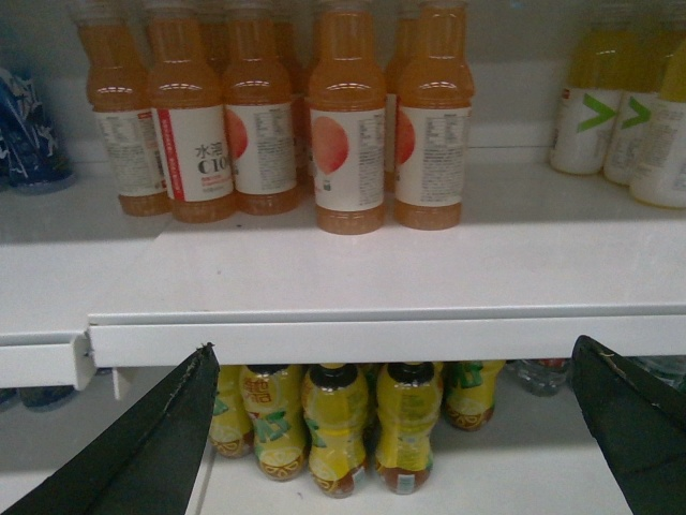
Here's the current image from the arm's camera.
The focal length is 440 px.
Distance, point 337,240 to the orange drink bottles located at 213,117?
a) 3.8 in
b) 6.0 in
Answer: b) 6.0 in
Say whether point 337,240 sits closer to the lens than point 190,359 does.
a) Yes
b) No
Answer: b) No
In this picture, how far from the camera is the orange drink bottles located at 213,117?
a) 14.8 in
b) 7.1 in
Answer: a) 14.8 in
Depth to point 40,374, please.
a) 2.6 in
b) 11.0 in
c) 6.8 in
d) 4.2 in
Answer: b) 11.0 in
